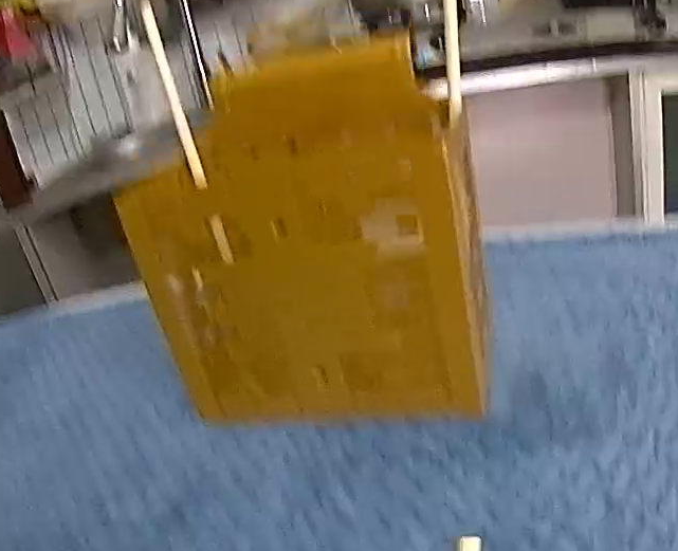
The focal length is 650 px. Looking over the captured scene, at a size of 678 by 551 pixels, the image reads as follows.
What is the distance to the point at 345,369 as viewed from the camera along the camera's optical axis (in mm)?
299

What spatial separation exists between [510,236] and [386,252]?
0.711 feet

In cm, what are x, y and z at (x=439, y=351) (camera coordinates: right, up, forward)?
(4.4, -3.3, 28.1)

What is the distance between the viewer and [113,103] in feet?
5.321

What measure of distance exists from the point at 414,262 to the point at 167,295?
12.0 cm

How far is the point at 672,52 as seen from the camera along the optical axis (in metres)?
1.096

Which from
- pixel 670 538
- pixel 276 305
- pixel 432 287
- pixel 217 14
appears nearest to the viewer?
pixel 670 538

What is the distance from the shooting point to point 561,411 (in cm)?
27.7

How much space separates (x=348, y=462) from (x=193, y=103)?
1498 millimetres

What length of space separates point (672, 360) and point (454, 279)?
12.6cm

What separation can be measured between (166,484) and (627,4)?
130.8cm

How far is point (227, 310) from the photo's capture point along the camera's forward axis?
30.1 centimetres

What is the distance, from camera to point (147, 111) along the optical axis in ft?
5.161

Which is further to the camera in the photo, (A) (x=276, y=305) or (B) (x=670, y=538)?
(A) (x=276, y=305)

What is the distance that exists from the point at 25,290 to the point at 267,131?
1.770 metres

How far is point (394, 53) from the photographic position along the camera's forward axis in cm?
30.4

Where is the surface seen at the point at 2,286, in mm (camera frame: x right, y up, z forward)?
(-1041, 26, 1831)

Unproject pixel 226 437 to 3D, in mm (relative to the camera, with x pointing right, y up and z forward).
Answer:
(-59, -80, 324)

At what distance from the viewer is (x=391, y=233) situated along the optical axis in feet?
0.861

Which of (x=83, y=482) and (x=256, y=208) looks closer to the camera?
(x=256, y=208)

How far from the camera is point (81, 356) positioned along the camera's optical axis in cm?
46.2

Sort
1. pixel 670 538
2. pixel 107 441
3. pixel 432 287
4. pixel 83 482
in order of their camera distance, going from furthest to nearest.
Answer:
pixel 107 441, pixel 83 482, pixel 432 287, pixel 670 538

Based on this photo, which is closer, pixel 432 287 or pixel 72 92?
pixel 432 287
